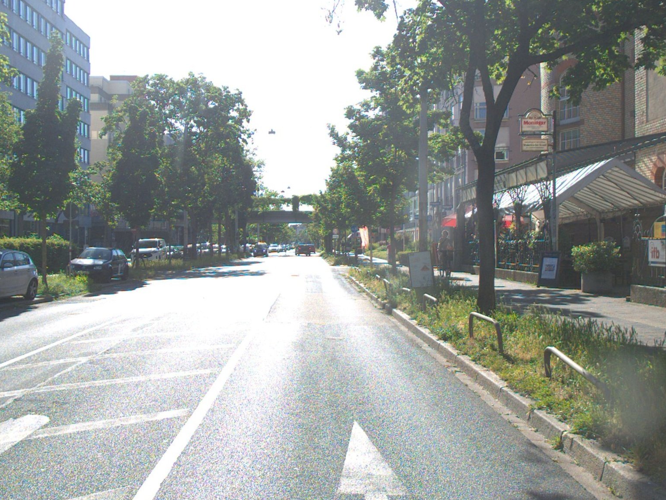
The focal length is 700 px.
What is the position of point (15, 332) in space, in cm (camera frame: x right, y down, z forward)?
(-579, 144, 1274)

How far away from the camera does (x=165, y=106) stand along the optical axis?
51690 millimetres

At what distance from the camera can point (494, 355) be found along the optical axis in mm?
8772

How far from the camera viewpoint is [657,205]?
21.9 m

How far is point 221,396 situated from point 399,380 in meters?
2.27

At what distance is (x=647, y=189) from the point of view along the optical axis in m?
21.5

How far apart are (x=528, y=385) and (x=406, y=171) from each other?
54.0 feet

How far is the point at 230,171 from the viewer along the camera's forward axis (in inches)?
2641

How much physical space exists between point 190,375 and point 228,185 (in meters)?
60.0

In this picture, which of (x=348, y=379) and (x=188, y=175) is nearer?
(x=348, y=379)

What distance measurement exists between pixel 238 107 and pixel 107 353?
147 ft

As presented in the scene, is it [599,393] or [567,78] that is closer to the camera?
[599,393]

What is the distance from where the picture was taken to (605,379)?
5866mm

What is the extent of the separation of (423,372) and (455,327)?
262 centimetres

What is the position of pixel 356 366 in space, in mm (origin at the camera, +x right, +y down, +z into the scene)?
(300, 1456, 9192)

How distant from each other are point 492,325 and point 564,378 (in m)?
3.63

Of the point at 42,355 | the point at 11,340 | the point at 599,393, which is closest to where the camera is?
the point at 599,393

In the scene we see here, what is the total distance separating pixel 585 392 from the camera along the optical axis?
19.8 feet

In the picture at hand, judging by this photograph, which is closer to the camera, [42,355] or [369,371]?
[369,371]

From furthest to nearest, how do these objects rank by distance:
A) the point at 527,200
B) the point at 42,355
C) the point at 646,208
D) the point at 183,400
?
the point at 527,200 > the point at 646,208 > the point at 42,355 > the point at 183,400

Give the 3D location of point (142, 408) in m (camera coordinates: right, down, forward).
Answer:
(-1.75, 1.38, 6.44)

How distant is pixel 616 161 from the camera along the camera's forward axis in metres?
25.0

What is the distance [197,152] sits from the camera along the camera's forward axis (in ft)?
175
